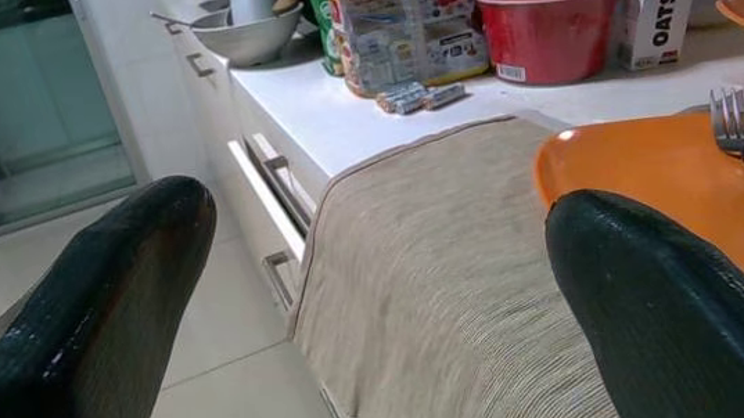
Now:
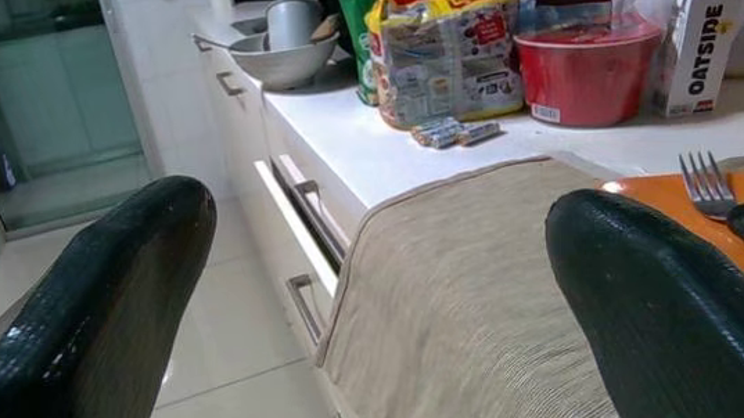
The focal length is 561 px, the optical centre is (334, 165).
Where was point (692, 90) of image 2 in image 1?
[656, 41]
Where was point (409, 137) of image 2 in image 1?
[374, 105]
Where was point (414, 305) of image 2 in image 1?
[376, 271]
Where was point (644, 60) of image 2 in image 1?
[608, 12]
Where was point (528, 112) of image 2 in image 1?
[494, 73]
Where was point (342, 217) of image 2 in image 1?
[310, 190]
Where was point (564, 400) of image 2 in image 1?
[520, 356]
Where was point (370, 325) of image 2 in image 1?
[337, 296]
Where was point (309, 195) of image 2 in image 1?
[279, 171]
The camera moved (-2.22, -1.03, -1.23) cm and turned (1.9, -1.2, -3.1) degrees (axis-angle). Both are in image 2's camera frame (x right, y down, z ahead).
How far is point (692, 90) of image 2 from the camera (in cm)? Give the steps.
Match in image 1: (656, 41)
Lens distortion: small
With the camera's turn undone = (656, 41) rotated by (-1.9, 1.2, 3.1) degrees = (676, 77)
Shift in x = 676 - 692 = -16 px
Pixels from centre = 676 - 334 = 342 px
Depth = (focal length * move right - pixels from centre * move ahead) / shift = (561 * (-2.22) - 342 * (-1.23)) / (-16) = (-1245.42 - (-420.66)) / (-16) = -824.76 / (-16) = 51.5 cm
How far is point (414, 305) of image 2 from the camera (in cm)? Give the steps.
Match in image 1: (376, 271)
Lens distortion: small
With the camera's turn undone = (376, 271) rotated by (-1.9, 1.2, 3.1) degrees = (382, 293)
Shift in x = 382 - 414 = -32 px
Pixels from centre = 382 - 334 = 48 px
Depth = (focal length * move right - pixels from centre * move ahead) / shift = (561 * (-2.22) - 48 * (-1.23)) / (-32) = (-1245.42 - (-59.04)) / (-32) = -1186.38 / (-32) = 37.1 cm
